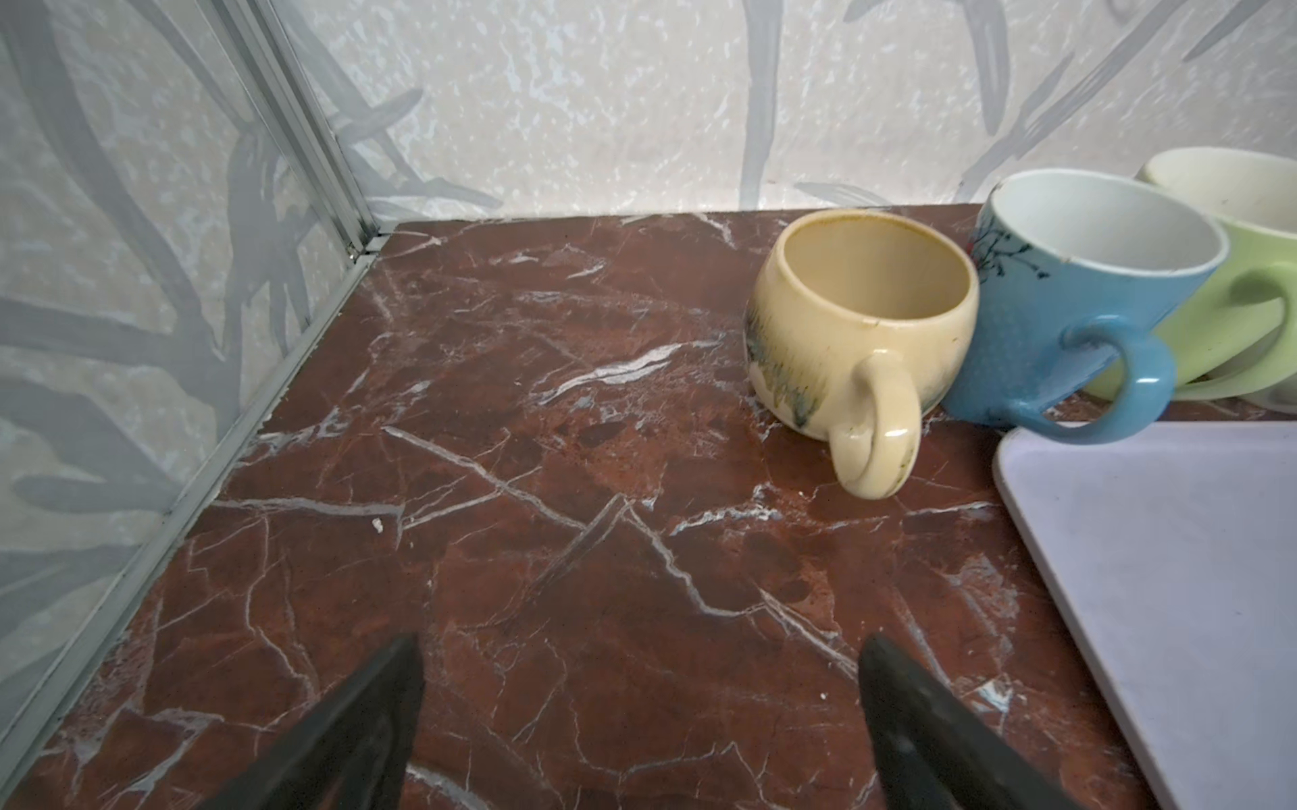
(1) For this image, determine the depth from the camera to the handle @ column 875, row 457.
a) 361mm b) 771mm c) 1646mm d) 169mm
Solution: d
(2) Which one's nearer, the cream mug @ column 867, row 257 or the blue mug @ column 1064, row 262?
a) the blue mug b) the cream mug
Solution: a
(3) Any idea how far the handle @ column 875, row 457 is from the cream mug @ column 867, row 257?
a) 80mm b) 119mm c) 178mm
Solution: b
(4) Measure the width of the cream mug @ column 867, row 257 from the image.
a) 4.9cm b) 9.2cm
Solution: b
